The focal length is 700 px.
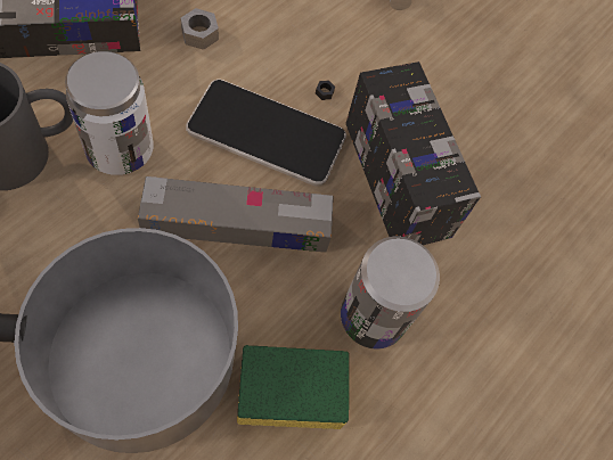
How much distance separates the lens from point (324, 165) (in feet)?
2.42

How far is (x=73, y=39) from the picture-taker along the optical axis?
2.459 feet

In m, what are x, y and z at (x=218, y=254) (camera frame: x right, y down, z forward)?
(-0.087, 0.024, 0.694)

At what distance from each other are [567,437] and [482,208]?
0.24 m

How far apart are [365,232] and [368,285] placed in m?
0.16

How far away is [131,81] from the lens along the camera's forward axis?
2.043 ft

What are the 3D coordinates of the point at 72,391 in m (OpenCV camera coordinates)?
(-0.203, 0.140, 0.623)

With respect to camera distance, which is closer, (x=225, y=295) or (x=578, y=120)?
(x=225, y=295)

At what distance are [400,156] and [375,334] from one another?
0.17m

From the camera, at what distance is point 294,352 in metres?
0.62

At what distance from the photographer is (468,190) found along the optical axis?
643 mm

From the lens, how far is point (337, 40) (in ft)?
2.69

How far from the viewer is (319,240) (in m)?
0.68

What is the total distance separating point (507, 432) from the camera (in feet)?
2.14

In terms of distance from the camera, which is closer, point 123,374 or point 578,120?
point 123,374

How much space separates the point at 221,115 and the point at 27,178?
0.669 feet
